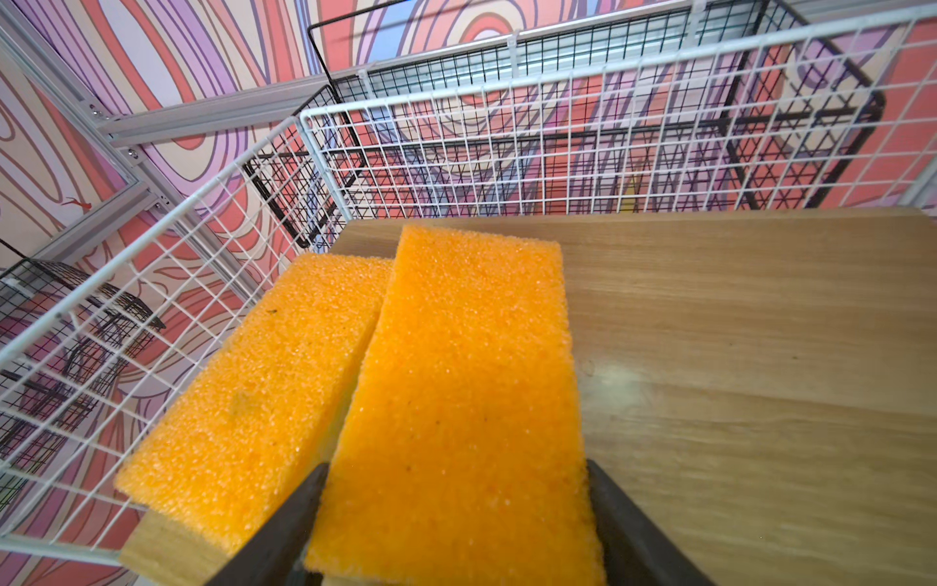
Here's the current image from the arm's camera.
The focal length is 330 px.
### quick check: the orange sponge at (242, 438) left or right of the tool tip
Tell me briefly.
Easy: left.

### Depth of the orange sponge at (242, 438) from the viewer in meters? Round it. Tell me briefly.
Close to 0.12m.

### Is the orange-topped sponge at (427, 436) less than 0.03m from where the fingers end?
Yes.

